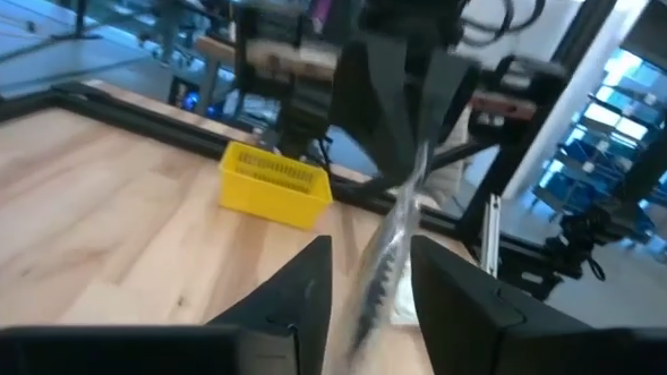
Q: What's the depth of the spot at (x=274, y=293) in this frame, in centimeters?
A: 6.8
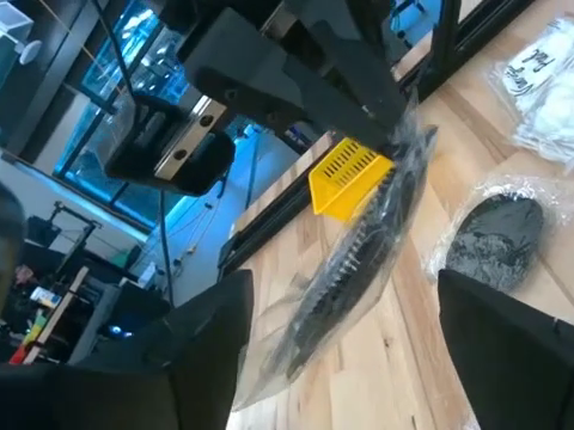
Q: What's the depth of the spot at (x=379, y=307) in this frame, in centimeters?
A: 37.7
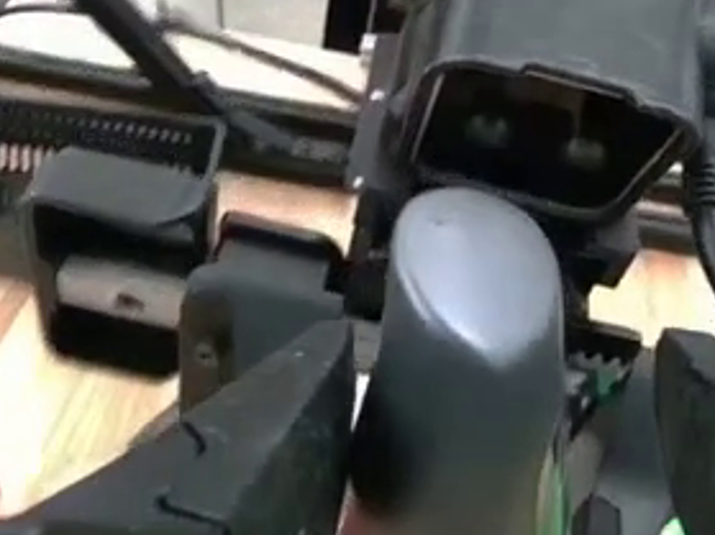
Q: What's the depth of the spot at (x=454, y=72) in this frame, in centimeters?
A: 13.9
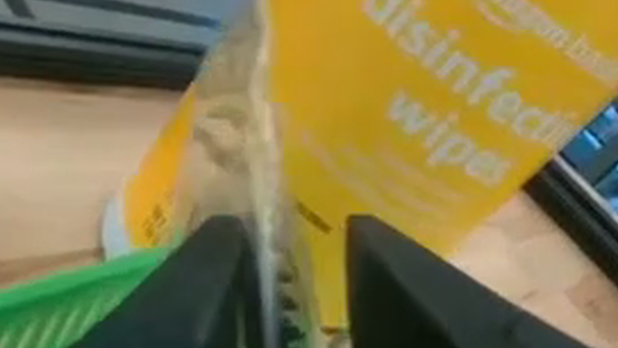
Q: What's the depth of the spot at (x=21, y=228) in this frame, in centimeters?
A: 25.0
